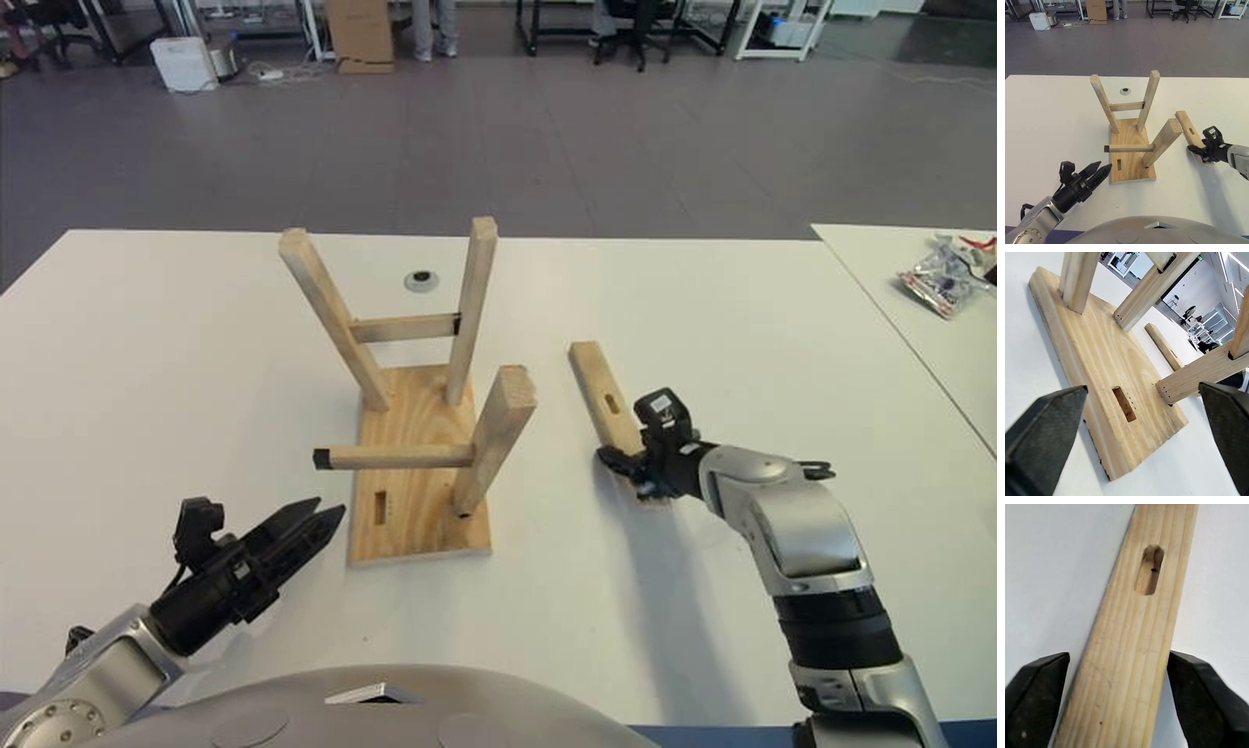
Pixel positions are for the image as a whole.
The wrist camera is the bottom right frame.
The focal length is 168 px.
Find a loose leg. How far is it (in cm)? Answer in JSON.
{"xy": [1139, 618], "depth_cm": 9.0}
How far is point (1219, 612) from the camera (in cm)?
11.0
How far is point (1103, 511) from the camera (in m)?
0.136
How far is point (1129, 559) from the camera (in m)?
0.103
